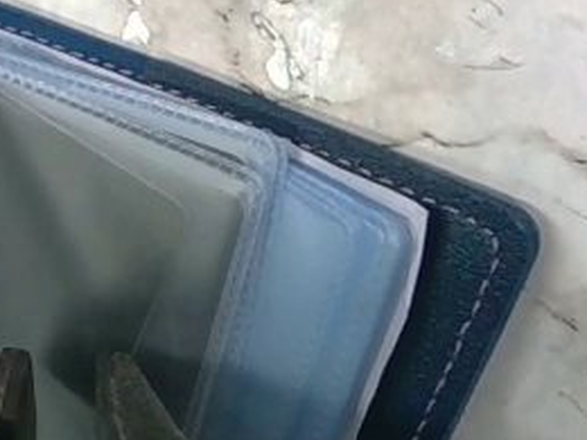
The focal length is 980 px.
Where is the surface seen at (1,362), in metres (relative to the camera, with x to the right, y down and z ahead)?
(-0.041, 0.020, 0.132)

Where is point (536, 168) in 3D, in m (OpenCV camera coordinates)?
(0.028, -0.006, 0.125)

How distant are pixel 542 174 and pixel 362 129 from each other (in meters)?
0.02

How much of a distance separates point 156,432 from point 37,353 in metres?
0.06

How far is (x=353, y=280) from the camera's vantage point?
13.4cm

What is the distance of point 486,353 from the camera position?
13.1cm

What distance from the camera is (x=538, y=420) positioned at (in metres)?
0.13

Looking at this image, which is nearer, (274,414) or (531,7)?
(531,7)

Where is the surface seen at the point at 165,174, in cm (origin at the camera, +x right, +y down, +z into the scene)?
(-1.8, -0.6, 13.8)

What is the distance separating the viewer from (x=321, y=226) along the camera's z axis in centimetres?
13.4

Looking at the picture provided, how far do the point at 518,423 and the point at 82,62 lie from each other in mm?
79

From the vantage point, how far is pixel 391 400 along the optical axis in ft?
0.45

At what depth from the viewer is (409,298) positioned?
0.433 feet

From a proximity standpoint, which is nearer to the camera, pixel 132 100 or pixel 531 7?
pixel 531 7

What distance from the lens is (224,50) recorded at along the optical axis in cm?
13.7

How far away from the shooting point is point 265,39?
13.4cm

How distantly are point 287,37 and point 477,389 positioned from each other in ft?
0.17

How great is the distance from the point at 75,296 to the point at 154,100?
0.03m

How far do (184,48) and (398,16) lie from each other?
31mm

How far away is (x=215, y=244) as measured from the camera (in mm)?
139
